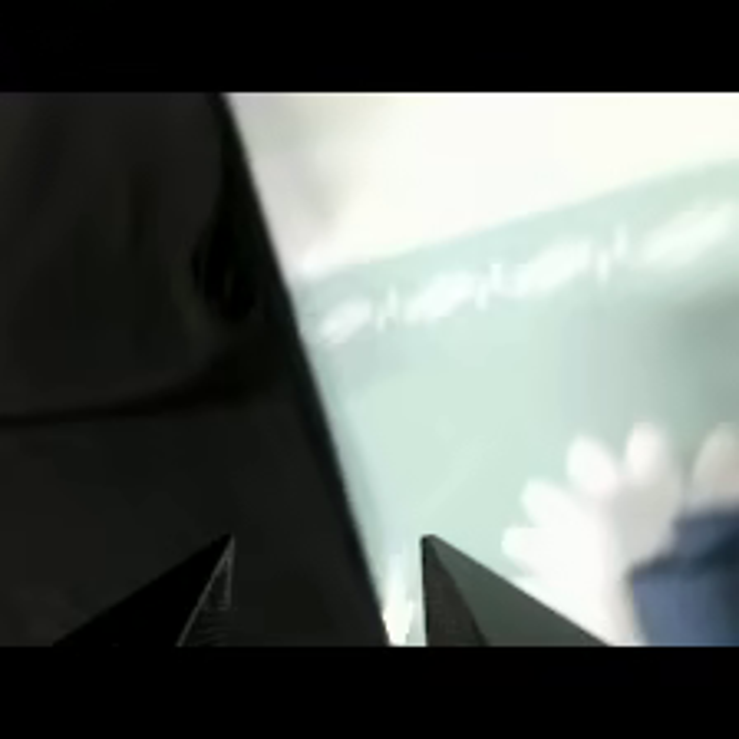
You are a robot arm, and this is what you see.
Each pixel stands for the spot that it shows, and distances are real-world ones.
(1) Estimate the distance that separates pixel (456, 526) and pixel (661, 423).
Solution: 83 millimetres
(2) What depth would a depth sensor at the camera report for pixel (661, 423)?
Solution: 229 millimetres
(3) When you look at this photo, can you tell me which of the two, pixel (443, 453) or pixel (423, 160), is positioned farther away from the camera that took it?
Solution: Pixel (443, 453)
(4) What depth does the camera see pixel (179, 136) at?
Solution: 265 millimetres
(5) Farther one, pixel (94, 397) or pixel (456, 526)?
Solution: Pixel (94, 397)
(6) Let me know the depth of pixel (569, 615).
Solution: 272 millimetres
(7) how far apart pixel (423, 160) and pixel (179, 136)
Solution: 90 millimetres
